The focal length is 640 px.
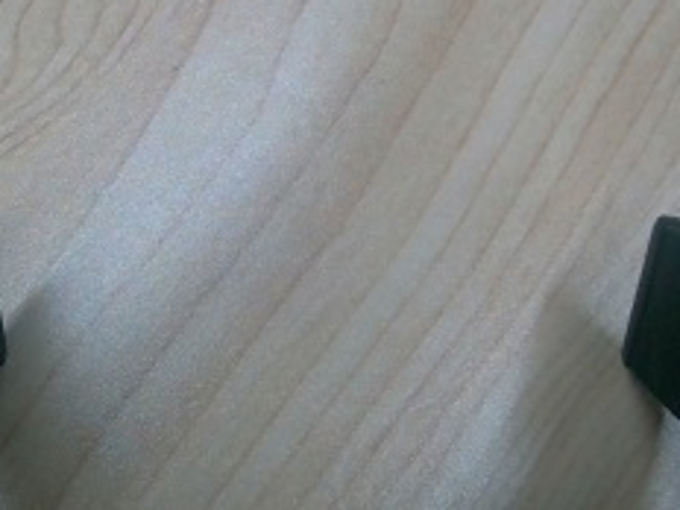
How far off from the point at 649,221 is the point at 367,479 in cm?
6.3

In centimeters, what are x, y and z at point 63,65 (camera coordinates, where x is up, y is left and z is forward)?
(3.4, 5.0, 11.0)

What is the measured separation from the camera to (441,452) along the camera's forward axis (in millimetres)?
92

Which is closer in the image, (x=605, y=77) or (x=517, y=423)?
(x=517, y=423)

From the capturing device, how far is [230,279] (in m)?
0.098

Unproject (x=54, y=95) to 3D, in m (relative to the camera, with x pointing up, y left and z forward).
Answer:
(0.028, 0.051, 0.108)

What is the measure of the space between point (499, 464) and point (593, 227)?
1.66 inches

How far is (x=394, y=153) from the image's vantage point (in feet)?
0.361

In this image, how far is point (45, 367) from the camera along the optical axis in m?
0.090

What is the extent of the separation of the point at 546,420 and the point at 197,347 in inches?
2.05

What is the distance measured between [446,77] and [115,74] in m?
0.060

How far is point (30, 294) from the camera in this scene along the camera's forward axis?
0.094 m

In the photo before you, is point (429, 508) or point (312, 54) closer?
point (429, 508)

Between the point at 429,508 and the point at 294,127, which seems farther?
the point at 294,127

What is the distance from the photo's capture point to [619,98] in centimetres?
11.9

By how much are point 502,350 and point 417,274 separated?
0.056 feet

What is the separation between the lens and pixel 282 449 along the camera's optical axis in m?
0.090

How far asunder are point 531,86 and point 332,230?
1.83 inches

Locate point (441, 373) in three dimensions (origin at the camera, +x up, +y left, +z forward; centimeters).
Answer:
(-1.8, -1.5, 9.7)

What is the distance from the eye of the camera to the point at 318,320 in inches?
3.84

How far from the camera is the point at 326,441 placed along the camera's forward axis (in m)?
0.091
